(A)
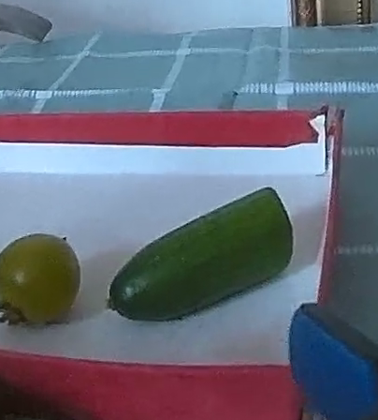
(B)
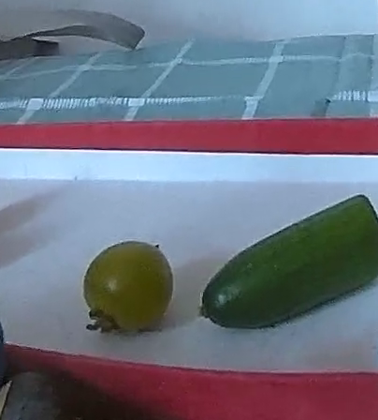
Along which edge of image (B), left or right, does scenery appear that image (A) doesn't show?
left

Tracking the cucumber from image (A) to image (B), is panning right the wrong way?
no

